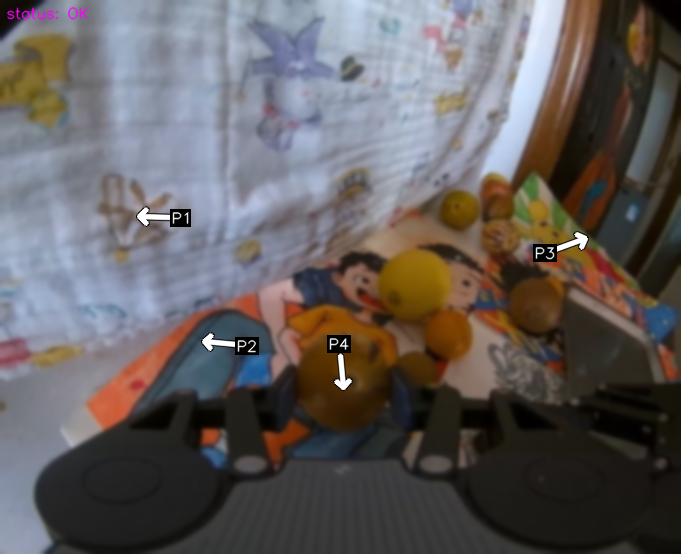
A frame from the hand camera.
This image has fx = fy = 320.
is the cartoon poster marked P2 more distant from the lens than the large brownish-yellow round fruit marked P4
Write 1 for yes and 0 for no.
1
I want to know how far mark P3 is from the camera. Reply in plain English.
Roughly 0.544 m.
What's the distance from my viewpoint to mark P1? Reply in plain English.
I'd estimate 0.098 m.
